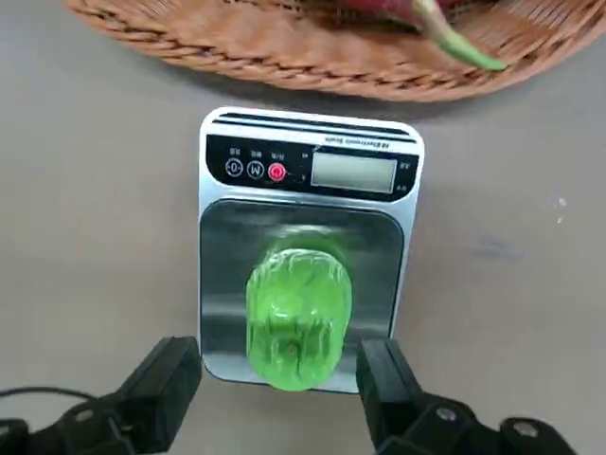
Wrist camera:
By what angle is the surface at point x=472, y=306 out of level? About 0 deg.
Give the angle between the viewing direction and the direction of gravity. About 16 deg.
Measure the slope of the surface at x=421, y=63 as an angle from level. About 60 deg.
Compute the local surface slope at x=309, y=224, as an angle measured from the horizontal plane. About 6 deg.
